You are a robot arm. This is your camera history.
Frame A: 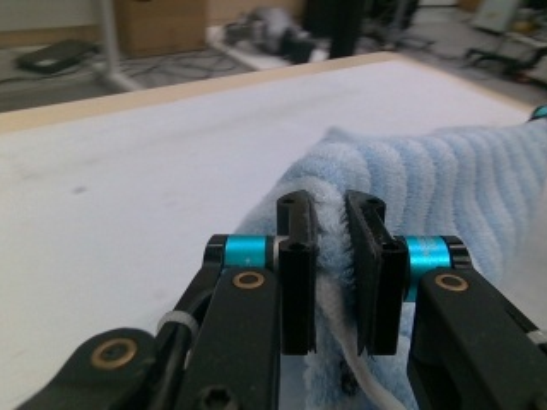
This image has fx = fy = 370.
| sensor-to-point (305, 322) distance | 0.082 m |
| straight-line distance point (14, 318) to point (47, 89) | 1.828 m |
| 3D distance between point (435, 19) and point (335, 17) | 3.171 m |
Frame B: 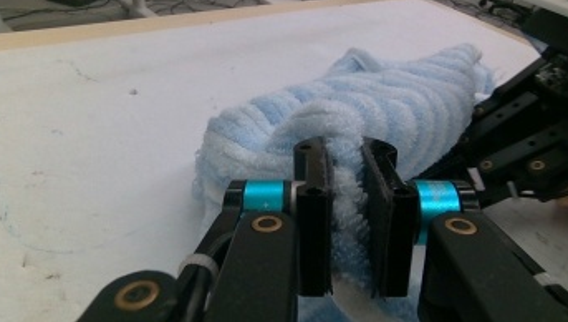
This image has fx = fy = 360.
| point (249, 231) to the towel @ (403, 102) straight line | 0.126 m |
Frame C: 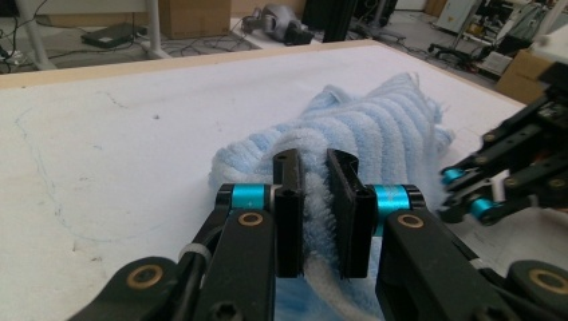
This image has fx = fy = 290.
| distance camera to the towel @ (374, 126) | 0.171 m |
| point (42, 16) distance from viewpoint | 1.762 m |
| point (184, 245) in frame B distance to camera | 0.174 m |
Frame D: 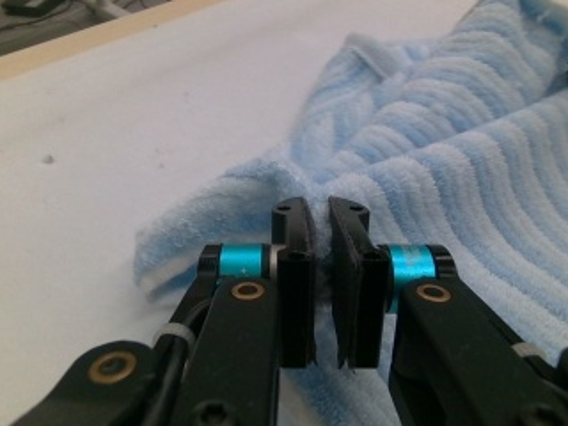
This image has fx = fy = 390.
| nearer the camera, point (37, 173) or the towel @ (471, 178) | the towel @ (471, 178) |
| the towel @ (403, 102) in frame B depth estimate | 0.169 m |
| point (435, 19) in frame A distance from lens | 3.886 m |
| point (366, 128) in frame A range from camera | 0.369 m |
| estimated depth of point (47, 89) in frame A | 1.670 m |
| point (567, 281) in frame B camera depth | 0.187 m |
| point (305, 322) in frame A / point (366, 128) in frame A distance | 0.317 m |
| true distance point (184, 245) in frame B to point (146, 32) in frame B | 0.241 m |
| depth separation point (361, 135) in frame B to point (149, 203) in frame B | 0.057 m |
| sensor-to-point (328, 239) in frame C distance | 0.092 m |
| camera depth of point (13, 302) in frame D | 0.143 m |
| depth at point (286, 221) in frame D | 0.096 m |
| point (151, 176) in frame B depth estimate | 0.204 m |
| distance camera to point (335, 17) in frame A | 1.402 m |
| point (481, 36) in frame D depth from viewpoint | 0.204 m |
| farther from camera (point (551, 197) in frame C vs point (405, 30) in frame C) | point (405, 30) in frame C |
